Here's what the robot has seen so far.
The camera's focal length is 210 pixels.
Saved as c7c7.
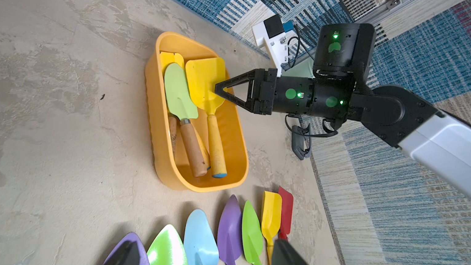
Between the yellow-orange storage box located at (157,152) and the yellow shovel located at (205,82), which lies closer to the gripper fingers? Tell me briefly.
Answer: The nearer one: the yellow-orange storage box.
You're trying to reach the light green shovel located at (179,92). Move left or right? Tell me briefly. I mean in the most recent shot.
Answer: I'd say left.
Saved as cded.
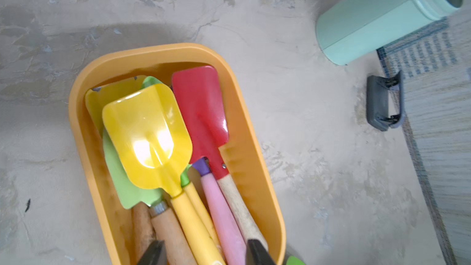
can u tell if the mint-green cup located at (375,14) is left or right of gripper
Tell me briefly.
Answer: It's right for the mint-green cup located at (375,14).
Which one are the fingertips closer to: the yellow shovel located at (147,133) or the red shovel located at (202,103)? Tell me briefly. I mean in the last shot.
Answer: Pretty sure it's the yellow shovel.
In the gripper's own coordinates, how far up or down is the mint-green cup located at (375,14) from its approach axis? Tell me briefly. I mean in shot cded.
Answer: The mint-green cup located at (375,14) is 3.8 inches up.
